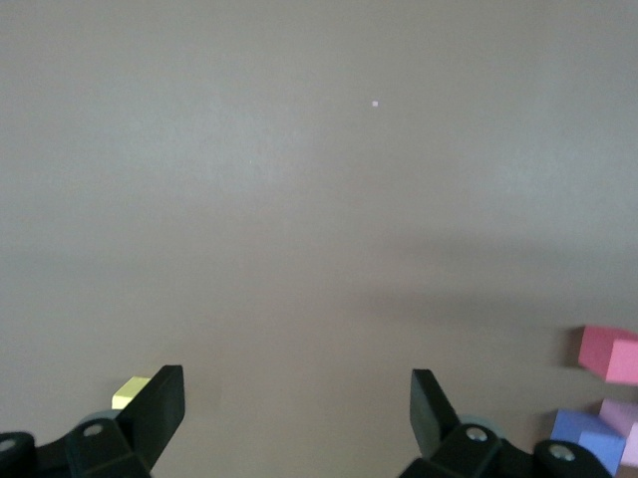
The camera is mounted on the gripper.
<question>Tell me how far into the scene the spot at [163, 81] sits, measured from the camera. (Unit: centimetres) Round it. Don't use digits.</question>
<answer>fifty-five centimetres</answer>
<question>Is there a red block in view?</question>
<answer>yes</answer>
